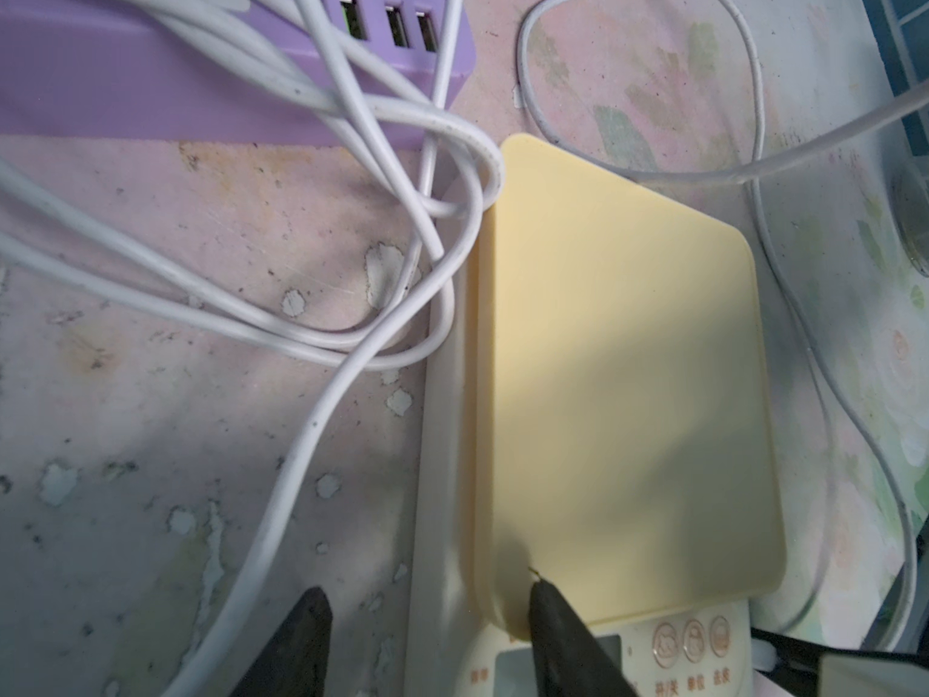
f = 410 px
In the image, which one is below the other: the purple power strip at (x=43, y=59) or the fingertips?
The fingertips

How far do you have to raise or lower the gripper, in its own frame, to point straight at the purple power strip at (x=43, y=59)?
Up by 4.0 inches

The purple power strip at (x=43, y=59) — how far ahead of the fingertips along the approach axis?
1.2 inches

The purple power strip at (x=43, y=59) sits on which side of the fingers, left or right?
Left

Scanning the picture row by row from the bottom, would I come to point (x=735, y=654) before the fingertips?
Yes

